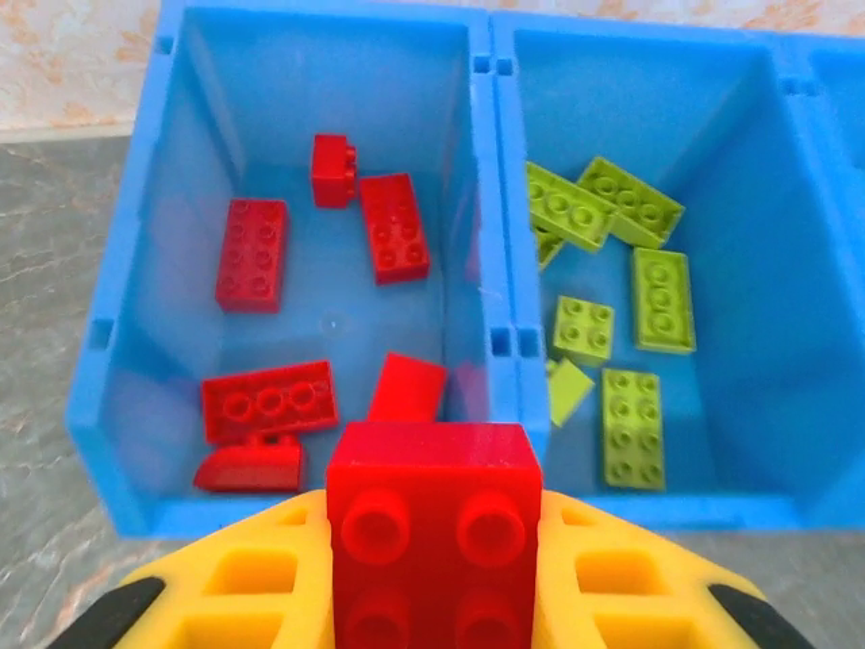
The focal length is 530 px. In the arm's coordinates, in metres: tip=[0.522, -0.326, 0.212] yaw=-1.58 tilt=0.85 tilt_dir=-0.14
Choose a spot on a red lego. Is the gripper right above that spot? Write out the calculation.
Red lego: at (433, 534)
Spot straight below the gripper: (432, 522)
Gap right in the picture ≈ -0.003 m
Gap up in the picture ≈ -0.002 m
Picture right, in the arm's axes = (cos(yaw), sin(yaw)) = (cos(-1.58), sin(-1.58)) = (-0.009, -1.000)
Picture up, in the arm's axes = (-sin(yaw), cos(yaw)) = (1.000, -0.009)
Move = gap right × picture right + gap up × picture up = -0.003 × (-0.009, -1.000) + (-0.002) × (1.000, -0.009) = (-0.002, 0.003) m
Goal = tip + move = (0.522, -0.326) + (-0.002, 0.003) = (0.520, -0.323) m
Distance to move = √((-0.002)² + 0.003²) = 0.004 m
Lined up (within 0.02 m)? 0.004 < 0.02, so yes
